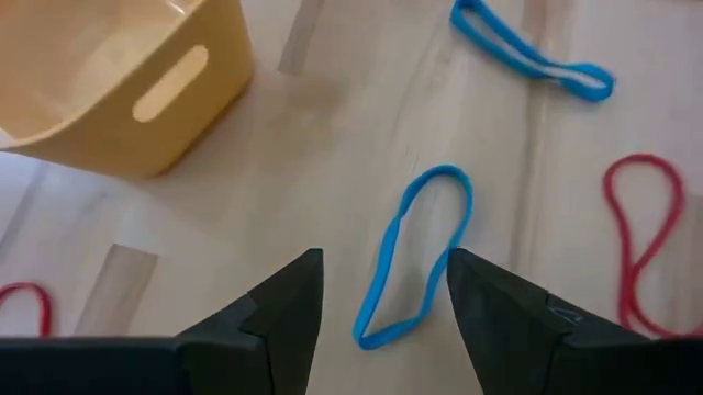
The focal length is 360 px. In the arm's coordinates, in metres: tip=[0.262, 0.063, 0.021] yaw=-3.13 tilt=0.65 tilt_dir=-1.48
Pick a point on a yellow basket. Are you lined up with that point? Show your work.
Yellow basket: at (77, 93)
Going straight down, the gripper lands at: (385, 273)
Offset right in the image: about -0.142 m
Offset up in the image: about 0.084 m
Image right, in the arm's axes = (cos(yaw), sin(yaw)) = (cos(-3.13), sin(-3.13)) = (-1.000, -0.012)
Image up, in the arm's axes = (-sin(yaw), cos(yaw)) = (0.012, -1.000)
Move = offset right * image right + offset up * image up = -0.142 * (-1.000, -0.012) + 0.084 * (0.012, -1.000) = (0.143, -0.082) m
Target = tip + move = (0.262, 0.063) + (0.143, -0.082) = (0.405, -0.019) m
Length of the move = sqrt(0.143^2 + (-0.082)^2) = 0.165 m
Lined up (within 0.02 m)? 0.165 >= 0.02, so no
